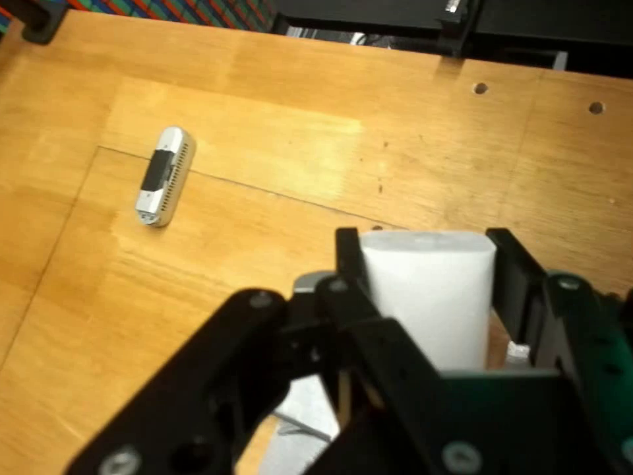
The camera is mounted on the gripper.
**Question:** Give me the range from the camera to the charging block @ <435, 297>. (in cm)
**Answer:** 14.3 cm

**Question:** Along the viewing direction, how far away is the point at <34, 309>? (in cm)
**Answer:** 45.9 cm

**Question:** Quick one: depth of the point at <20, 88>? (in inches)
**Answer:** 22.1 in

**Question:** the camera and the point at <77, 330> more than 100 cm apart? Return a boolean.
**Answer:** false

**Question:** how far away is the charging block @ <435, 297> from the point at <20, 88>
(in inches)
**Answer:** 23.0 in

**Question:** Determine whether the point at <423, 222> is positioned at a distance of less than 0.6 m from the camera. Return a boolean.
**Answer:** true

